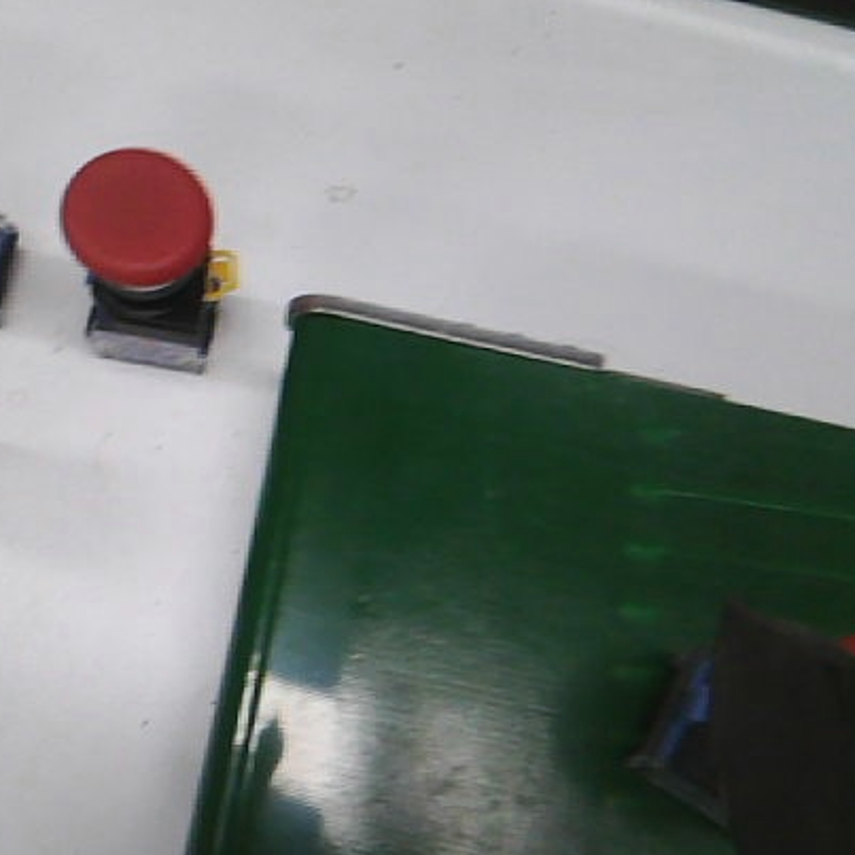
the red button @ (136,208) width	3.6 cm.
